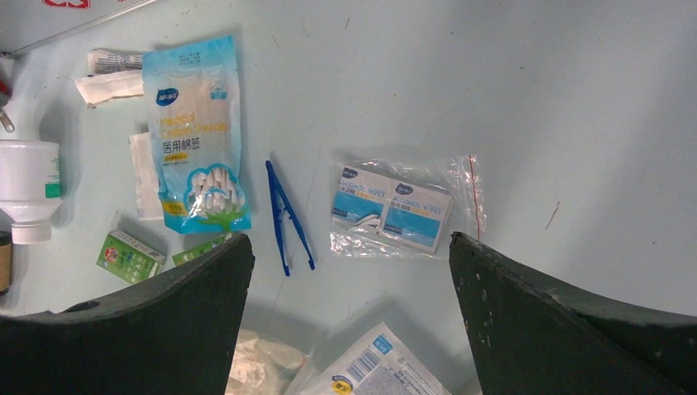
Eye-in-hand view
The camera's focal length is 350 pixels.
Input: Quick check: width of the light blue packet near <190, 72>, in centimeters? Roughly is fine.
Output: 9
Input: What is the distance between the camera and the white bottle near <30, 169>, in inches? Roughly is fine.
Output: 13
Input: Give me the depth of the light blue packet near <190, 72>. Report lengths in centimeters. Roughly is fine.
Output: 33
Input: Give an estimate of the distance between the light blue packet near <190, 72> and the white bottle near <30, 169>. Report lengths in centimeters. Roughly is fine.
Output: 18
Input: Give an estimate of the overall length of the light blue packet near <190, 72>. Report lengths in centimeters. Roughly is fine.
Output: 18
